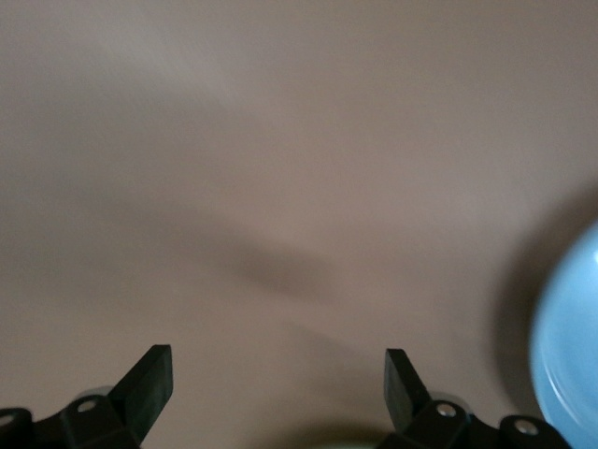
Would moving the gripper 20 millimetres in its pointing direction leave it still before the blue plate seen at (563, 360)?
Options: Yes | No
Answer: Yes
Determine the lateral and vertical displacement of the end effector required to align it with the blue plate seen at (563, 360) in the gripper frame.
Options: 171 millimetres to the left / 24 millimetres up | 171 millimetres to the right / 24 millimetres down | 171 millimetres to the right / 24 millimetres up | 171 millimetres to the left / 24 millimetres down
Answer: 171 millimetres to the right / 24 millimetres down
